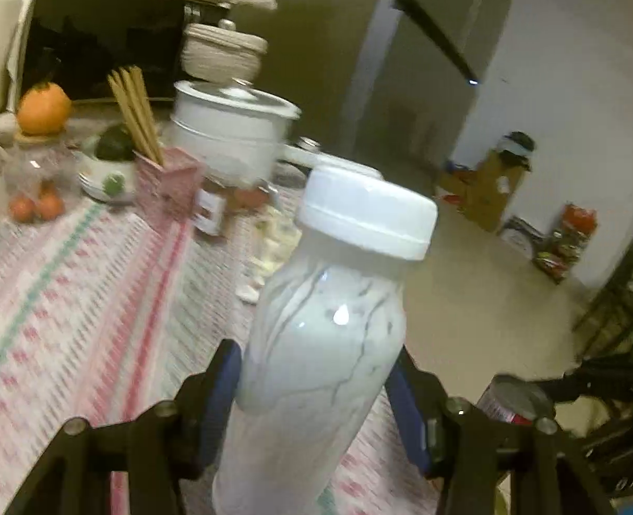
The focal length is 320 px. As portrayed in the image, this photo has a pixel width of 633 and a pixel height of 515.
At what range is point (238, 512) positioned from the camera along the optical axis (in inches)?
3.74

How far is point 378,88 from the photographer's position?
60.7 centimetres

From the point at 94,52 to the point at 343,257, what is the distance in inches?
25.45

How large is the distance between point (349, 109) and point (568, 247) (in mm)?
2211

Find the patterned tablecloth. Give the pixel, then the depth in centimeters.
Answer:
(36, 335), 21.2 centimeters

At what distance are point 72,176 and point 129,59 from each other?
28.5 centimetres

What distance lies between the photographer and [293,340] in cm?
8.1

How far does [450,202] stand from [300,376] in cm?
268.3

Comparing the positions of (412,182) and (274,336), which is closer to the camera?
(274,336)

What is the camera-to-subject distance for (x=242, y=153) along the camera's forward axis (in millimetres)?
501

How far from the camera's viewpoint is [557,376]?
0.99 m

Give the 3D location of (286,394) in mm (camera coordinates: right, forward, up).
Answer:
(-8, 83, -38)

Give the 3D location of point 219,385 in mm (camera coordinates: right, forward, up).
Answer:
(-27, 81, -35)

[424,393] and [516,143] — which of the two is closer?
[424,393]

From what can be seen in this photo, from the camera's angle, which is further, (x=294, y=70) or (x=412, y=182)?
(x=412, y=182)

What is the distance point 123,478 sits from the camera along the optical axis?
6.02 inches

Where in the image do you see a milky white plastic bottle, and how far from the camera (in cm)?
[323, 355], 8.0 cm

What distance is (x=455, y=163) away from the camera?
99.33 inches

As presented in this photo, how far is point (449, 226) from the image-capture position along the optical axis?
6.622 feet
